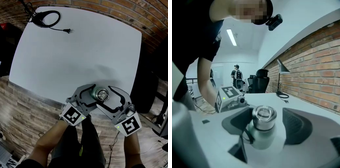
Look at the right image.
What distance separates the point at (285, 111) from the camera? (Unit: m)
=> 0.072m
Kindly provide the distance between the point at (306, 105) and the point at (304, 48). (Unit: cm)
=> 57.5cm
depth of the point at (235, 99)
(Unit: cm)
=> 17.6cm
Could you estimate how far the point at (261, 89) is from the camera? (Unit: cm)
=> 106.0cm
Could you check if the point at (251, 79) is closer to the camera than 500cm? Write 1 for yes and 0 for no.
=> 1
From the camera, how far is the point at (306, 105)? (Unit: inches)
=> 10.0in
